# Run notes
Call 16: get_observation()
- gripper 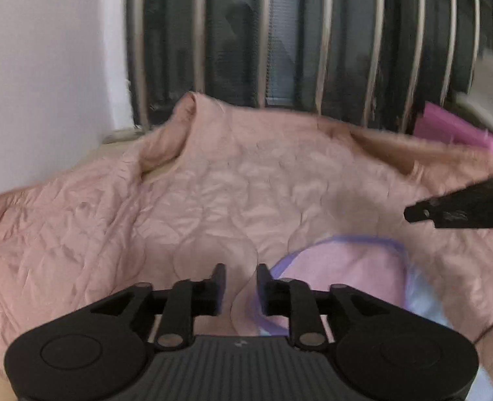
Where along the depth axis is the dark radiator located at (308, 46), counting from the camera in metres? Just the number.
0.47

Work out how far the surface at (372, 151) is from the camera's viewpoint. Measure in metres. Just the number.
0.46

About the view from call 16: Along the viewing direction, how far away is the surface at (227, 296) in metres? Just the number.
0.19

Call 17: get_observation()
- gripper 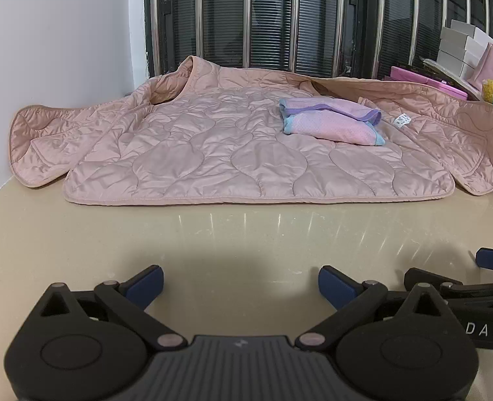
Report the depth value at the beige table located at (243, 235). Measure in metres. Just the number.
0.19

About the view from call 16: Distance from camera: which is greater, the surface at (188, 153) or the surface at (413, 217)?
surface at (188, 153)

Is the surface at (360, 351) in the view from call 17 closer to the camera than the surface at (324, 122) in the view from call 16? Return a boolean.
true

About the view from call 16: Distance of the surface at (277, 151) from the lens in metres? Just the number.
0.43

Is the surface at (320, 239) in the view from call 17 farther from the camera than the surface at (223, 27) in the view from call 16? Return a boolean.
false

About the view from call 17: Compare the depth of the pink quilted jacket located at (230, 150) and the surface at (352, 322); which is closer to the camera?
surface at (352, 322)

